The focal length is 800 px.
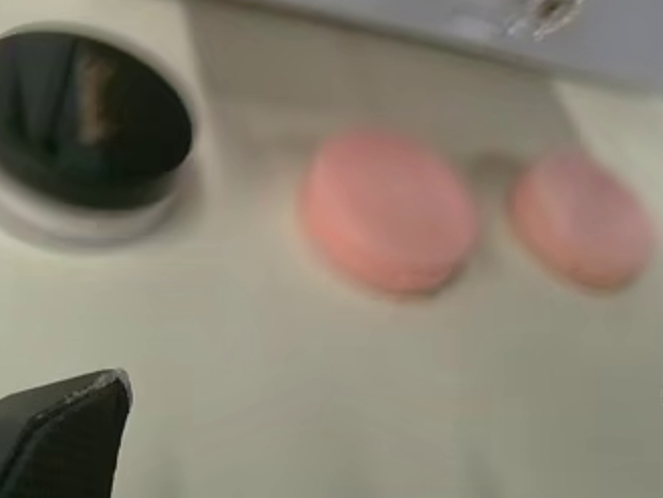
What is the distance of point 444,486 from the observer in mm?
200

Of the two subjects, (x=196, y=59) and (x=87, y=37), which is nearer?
(x=87, y=37)

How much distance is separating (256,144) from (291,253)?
4.2 centimetres

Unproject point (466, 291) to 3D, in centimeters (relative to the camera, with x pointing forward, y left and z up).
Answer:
(25.1, -4.2, -1.4)

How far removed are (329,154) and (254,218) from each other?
31mm

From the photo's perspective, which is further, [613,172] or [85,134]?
[613,172]

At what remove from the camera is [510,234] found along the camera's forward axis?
0.28 metres

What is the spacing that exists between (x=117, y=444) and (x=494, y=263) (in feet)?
0.62

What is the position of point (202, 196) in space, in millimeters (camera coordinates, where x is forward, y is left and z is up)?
(228, 37, 15)

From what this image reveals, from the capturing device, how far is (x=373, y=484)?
191 mm

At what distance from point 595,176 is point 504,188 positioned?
0.129 ft

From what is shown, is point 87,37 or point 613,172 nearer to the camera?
point 87,37

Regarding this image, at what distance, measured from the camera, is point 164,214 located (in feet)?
0.71

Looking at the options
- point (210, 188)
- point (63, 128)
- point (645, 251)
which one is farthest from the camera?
point (645, 251)

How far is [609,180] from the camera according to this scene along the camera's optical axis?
0.31m

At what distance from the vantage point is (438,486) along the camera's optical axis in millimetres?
200

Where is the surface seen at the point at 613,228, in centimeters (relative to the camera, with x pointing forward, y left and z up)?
(28.9, -10.1, 0.7)

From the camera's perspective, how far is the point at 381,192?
0.793ft

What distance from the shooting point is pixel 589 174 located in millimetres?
305

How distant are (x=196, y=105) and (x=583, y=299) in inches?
5.69

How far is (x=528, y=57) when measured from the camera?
35.7 centimetres

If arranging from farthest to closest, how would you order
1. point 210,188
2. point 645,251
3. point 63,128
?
point 645,251 > point 210,188 > point 63,128
